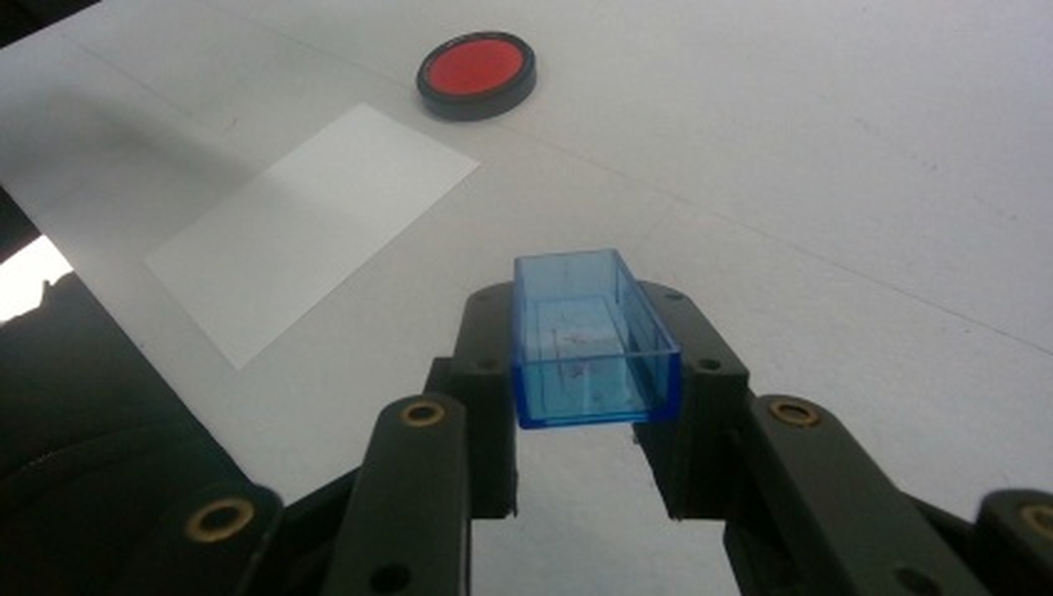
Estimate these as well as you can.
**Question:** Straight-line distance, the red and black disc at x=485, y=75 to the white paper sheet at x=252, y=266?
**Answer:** Estimated: 160 mm.

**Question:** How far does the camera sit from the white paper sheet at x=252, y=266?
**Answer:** Around 259 mm.

